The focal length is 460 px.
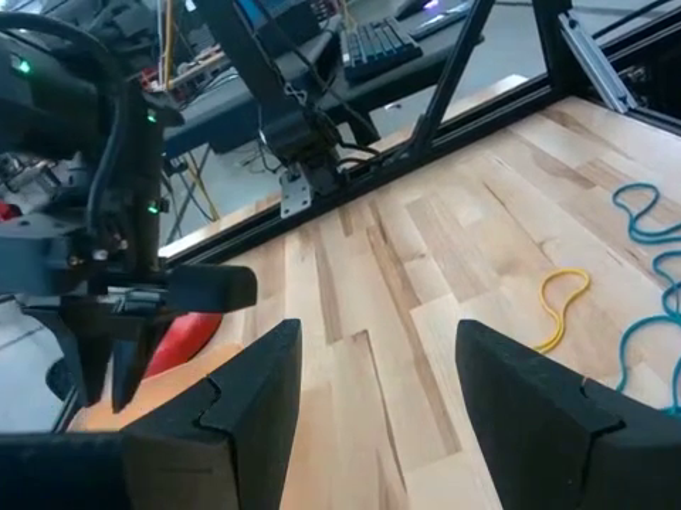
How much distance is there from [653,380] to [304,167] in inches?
20.00

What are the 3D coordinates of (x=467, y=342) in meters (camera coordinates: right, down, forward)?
(0.027, 0.019, 0.098)

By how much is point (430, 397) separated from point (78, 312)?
250 mm

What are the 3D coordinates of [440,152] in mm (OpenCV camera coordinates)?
(142, -146, 653)

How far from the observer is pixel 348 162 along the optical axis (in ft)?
2.303

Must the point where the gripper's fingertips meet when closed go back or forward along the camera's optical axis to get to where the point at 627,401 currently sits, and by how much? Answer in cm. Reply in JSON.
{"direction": "back", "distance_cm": 4.3}

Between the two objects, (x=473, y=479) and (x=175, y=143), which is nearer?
(x=473, y=479)

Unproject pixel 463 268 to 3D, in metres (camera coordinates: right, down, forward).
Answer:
(0.119, 0.013, 0.447)

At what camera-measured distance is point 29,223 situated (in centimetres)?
24.7

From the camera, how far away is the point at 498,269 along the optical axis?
0.424 metres

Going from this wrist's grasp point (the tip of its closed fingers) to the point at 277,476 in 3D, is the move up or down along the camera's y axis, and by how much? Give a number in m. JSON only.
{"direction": "down", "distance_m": 0.020}

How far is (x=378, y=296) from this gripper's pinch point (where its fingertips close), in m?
0.364

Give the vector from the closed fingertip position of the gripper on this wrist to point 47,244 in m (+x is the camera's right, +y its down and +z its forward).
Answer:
(-0.154, -0.025, 0.114)

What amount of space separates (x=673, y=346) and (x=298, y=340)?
0.300 metres

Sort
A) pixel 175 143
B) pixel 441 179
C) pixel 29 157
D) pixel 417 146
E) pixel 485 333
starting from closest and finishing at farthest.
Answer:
pixel 485 333 < pixel 29 157 < pixel 441 179 < pixel 417 146 < pixel 175 143

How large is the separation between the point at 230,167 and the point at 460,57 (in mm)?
3346

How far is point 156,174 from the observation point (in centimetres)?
29.7

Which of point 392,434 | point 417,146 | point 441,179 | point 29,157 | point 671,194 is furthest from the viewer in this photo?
point 417,146

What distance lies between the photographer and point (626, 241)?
38.1cm

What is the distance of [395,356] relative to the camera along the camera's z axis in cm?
39.6

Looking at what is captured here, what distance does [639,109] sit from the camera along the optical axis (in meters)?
0.526

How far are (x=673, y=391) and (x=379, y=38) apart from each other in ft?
3.060

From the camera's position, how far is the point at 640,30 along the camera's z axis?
24.80 inches

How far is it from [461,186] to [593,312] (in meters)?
0.265

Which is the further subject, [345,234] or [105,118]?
[345,234]

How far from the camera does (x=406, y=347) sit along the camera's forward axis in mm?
398

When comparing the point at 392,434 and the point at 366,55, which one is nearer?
the point at 392,434
